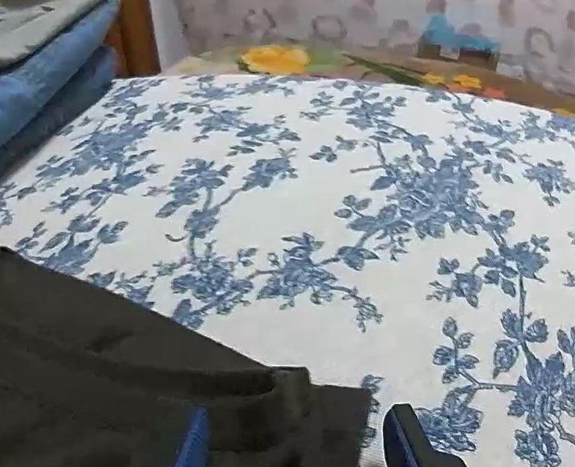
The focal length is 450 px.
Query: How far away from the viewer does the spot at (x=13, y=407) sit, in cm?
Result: 13.0 centimeters
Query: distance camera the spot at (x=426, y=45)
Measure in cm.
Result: 175.8 centimeters
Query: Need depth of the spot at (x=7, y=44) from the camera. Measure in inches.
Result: 11.6 inches
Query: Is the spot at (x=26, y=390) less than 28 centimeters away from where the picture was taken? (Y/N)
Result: Y
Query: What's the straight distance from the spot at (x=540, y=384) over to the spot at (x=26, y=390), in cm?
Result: 18.9 centimeters
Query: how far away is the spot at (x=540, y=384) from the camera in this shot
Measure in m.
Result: 0.141 meters
